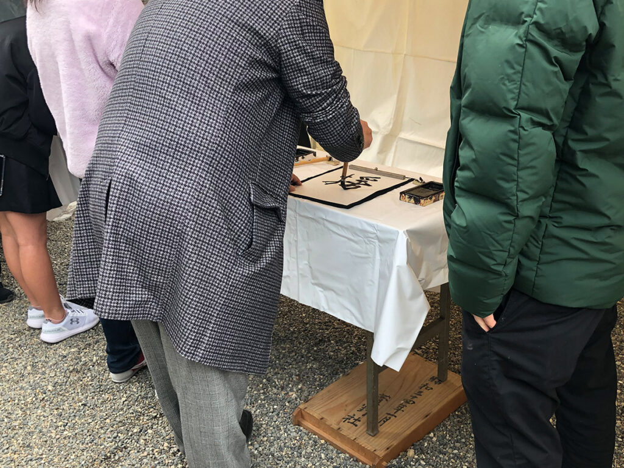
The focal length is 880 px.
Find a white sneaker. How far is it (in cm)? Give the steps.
Pixel: (69, 323)
Edge pixels: (40, 337), (94, 313)
Size in the image = sqrt((94 - 40)^2 + (337 - 313)^2) = 59 px
Actual size ≈ 24.4 cm
Distance = focal length * actual size / size in the image = 880 * 24.4 / 59 = 363.9 cm
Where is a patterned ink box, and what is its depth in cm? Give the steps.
Pixel: (423, 194)
Edge pixels: (400, 198), (443, 190)
Size in the image = sqrt((443 - 400)^2 + (198 - 190)^2) = 44 px
Actual size ≈ 14.1 cm
Distance = focal length * actual size / size in the image = 880 * 14.1 / 44 = 282.0 cm
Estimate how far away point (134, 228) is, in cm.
227.3
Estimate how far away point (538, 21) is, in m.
1.885
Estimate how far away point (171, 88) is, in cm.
223.5
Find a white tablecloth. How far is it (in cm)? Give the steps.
Pixel: (367, 262)
Edge pixels: (294, 172), (423, 318)
Size in the image = sqrt((423 - 294)^2 + (318 - 172)^2) = 195 px
Actual size ≈ 60.6 cm
Distance = focal length * actual size / size in the image = 880 * 60.6 / 195 = 273.5 cm
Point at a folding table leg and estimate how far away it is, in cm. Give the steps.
Pixel: (371, 389)
Edge pixels: (368, 331), (373, 435)
Size in the image = sqrt((373 - 368)^2 + (435 - 331)^2) = 104 px
Actual size ≈ 33.5 cm
Distance = focal length * actual size / size in the image = 880 * 33.5 / 104 = 283.5 cm
